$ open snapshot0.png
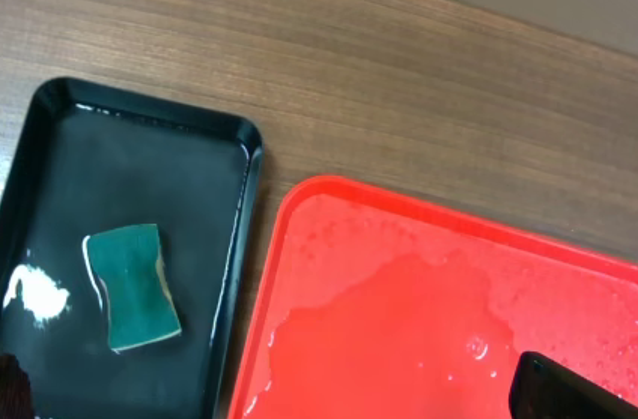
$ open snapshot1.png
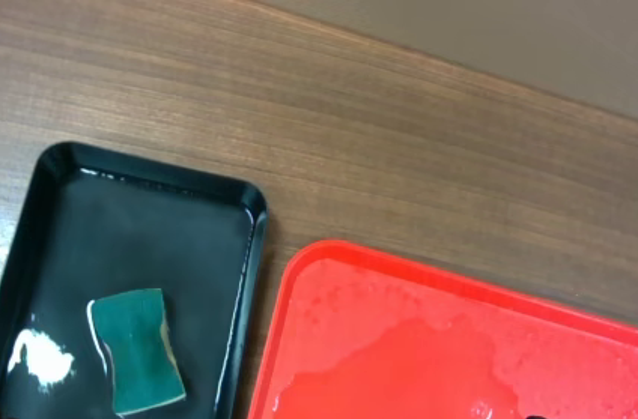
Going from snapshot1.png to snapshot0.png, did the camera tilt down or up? down
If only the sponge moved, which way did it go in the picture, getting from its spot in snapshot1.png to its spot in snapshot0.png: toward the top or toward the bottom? toward the top
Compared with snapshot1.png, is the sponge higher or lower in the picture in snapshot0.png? higher
